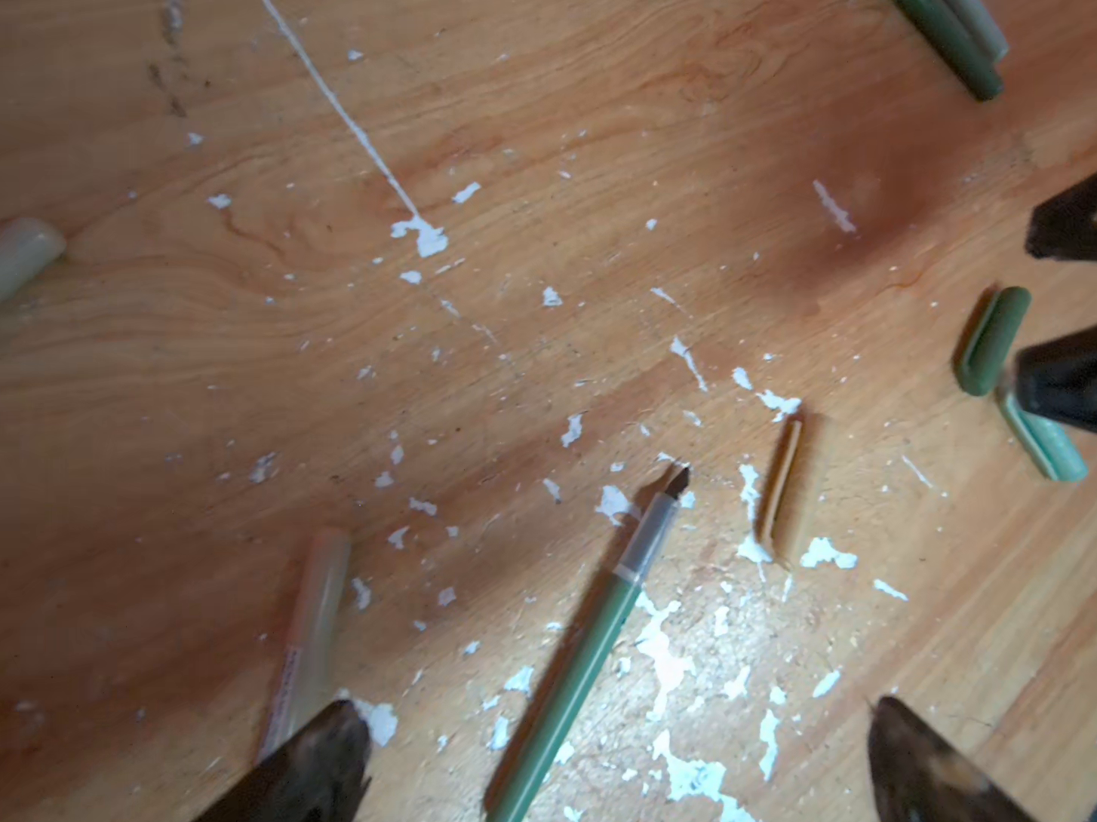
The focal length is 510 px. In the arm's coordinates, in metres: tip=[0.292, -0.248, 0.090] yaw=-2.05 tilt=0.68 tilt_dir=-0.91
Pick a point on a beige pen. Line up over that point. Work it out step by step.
Beige pen: pixel (310, 634)
Spot straight below the gripper: (530, 634)
Error right in the picture: about -0.063 m
Error up in the picture: about 0.007 m
Picture right, in the arm's axes = (cos(yaw), sin(yaw)) = (cos(-2.05), sin(-2.05)) = (-0.461, -0.887)
Picture up, in the arm's axes = (-sin(yaw), cos(yaw)) = (0.887, -0.461)
Move = error right * picture right + error up * picture up = -0.063 * (-0.461, -0.887) + 0.007 * (0.887, -0.461) = (0.035, 0.053) m
New position = tip + move = (0.292, -0.248) + (0.035, 0.053) = (0.327, -0.195) m
Distance to move = sqrt(0.035^2 + 0.053^2) = 0.064 m
Lined up before the move (within 0.02 m)? 0.064 >= 0.02, so no
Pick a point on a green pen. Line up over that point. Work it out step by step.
Green pen: pixel (582, 666)
Spot straight below the gripper: (530, 634)
Error right in the picture: about 0.015 m
Error up in the picture: about -0.009 m
Picture right, in the arm's axes = (cos(yaw), sin(yaw)) = (cos(-2.05), sin(-2.05)) = (-0.461, -0.887)
Picture up, in the arm's axes = (-sin(yaw), cos(yaw)) = (0.887, -0.461)
Move = error right * picture right + error up * picture up = 0.015 * (-0.461, -0.887) + (-0.009) * (0.887, -0.461) = (-0.015, -0.009) m
New position = tip + move = (0.292, -0.248) + (-0.015, -0.009) = (0.277, -0.257) m
Distance to move = sqrt((-0.015)^2 + (-0.009)^2) = 0.017 m
Lined up before the move (within 0.02 m)? 0.017 < 0.02, so yes
